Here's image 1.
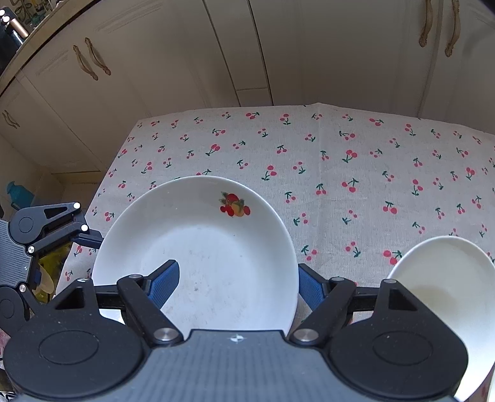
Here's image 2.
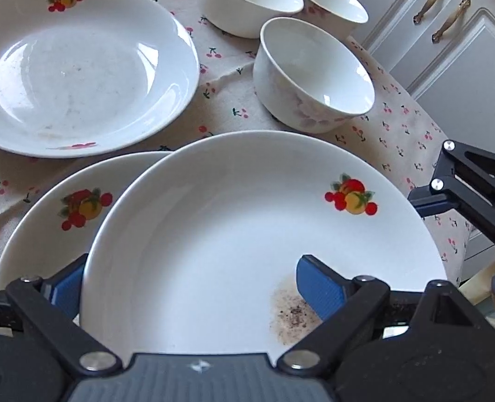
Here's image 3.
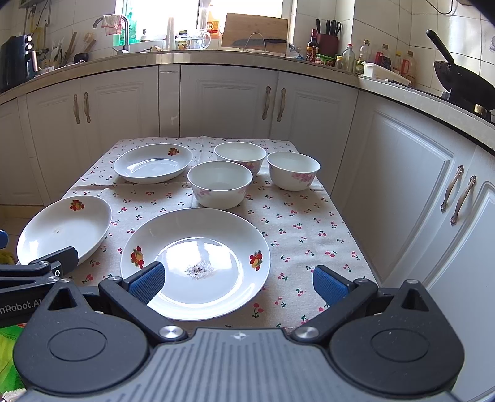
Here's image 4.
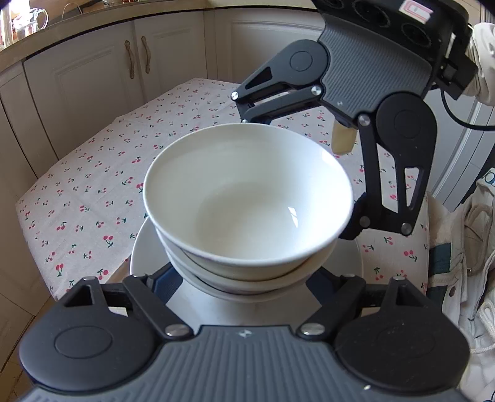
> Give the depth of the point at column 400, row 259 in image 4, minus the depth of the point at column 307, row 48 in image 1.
-0.200 m
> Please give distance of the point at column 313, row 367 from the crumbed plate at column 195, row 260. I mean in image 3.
0.261 m
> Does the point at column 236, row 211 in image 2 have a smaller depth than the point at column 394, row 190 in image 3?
yes
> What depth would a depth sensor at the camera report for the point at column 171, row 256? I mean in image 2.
0.150 m
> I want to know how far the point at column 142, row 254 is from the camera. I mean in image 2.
0.140 m
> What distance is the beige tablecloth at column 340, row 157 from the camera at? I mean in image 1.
0.221 m
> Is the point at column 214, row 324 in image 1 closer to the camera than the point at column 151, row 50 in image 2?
yes
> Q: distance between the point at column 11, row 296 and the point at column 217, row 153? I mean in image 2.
0.108 m
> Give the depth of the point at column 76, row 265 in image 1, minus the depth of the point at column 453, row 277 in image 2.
-0.065 m
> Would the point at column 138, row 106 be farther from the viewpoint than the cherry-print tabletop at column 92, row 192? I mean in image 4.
yes
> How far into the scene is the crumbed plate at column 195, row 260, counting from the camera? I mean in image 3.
0.291 m
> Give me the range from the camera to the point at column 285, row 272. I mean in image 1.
0.130 m
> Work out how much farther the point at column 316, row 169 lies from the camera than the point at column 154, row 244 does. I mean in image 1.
0.033 m
